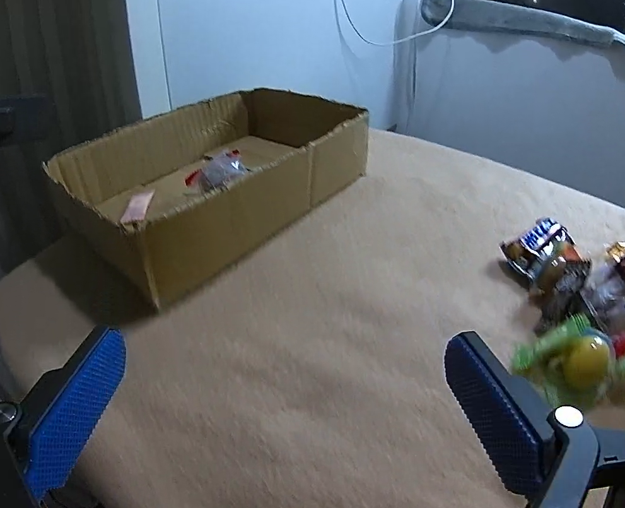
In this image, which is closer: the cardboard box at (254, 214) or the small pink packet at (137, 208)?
The cardboard box.

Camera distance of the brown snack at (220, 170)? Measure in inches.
11.7 inches.

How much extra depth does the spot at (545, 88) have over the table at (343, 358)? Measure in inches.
17.1 inches.

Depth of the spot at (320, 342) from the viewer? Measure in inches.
8.3 inches.

